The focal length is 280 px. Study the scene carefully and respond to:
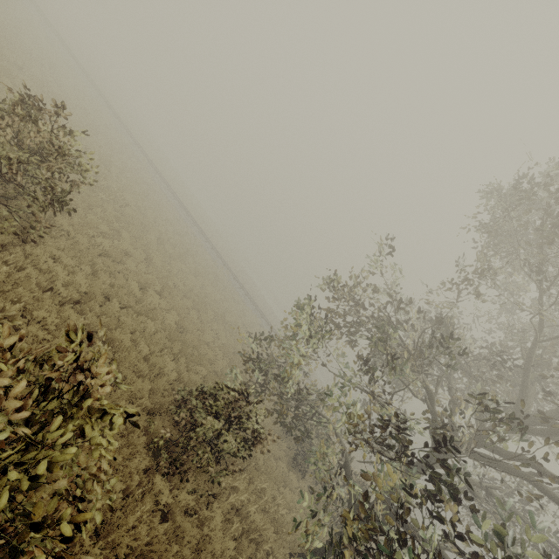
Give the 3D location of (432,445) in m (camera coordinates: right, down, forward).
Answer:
(4.95, 5.35, 9.03)

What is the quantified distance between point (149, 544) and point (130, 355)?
413 cm

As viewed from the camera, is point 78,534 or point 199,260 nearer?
point 78,534

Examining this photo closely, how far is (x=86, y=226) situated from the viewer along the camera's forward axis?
10609 mm

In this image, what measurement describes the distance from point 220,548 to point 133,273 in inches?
357

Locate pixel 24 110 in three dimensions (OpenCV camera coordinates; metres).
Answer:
(-5.90, -3.90, 6.46)

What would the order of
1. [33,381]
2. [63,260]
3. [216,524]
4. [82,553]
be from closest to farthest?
1. [33,381]
2. [82,553]
3. [216,524]
4. [63,260]

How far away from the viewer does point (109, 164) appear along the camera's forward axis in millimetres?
17422

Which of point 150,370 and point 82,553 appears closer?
point 82,553

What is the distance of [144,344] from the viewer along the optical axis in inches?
371

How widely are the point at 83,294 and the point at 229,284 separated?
19.7 metres

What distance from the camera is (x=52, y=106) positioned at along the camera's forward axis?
19.7ft

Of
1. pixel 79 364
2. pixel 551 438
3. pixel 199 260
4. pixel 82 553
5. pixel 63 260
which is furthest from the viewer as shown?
pixel 199 260

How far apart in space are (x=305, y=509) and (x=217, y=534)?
7534 mm

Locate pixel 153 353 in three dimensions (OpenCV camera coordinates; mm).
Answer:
(-4180, 2445, 9258)

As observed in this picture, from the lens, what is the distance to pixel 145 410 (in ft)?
25.1

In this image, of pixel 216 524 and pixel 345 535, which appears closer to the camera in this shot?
pixel 345 535

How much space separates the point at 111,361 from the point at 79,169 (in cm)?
510

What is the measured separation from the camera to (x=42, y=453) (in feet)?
7.11

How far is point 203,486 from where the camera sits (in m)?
6.96

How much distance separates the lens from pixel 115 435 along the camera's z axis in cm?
608

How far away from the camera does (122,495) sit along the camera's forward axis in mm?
5316
